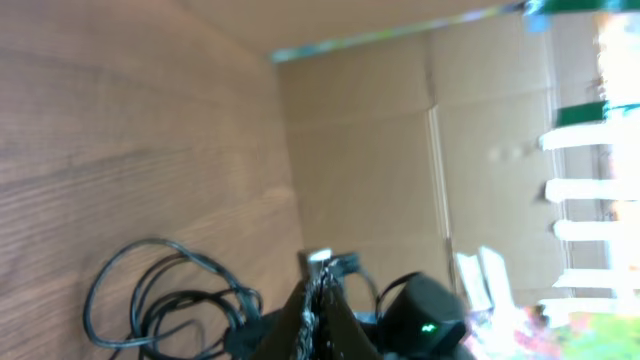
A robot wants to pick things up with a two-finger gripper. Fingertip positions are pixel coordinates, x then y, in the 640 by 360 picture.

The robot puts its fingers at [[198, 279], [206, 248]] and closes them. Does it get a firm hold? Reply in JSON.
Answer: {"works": true}

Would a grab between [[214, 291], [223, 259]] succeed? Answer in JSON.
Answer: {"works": false, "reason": "off_balance"}

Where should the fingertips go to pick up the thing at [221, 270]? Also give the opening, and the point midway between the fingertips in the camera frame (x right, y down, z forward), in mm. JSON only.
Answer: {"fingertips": [[194, 272], [200, 248]], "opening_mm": 39, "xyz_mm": [-191, 124, 502]}

